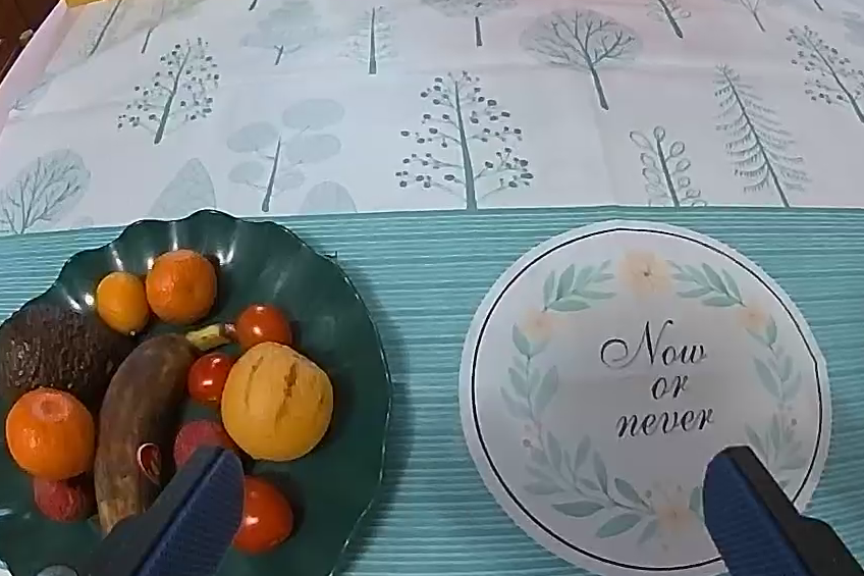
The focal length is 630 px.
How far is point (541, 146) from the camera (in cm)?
40.0
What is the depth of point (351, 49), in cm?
45.9
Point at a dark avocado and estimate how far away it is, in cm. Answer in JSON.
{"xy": [55, 351], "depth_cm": 26.4}
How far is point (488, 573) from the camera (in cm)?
26.3
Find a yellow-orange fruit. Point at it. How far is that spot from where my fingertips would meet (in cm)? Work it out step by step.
Where the fingertips would meet: at (465, 447), depth: about 13.1 cm
Yellow-orange fruit: at (277, 402), depth: about 25.1 cm
Forward = object depth - fingertip depth = 25.1 - 13.1 = 12.0 cm
Right of the fingertips: about -7.9 cm
Down from the fingertips: about 1.5 cm
Straight-line distance = sqrt(forward^2 + right^2 + down^2) = sqrt(12.0^2 + (-7.9)^2 + 1.5^2) = 14.4 cm
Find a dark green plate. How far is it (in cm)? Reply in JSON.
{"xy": [340, 298], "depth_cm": 31.4}
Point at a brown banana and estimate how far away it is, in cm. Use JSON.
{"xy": [142, 422], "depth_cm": 26.2}
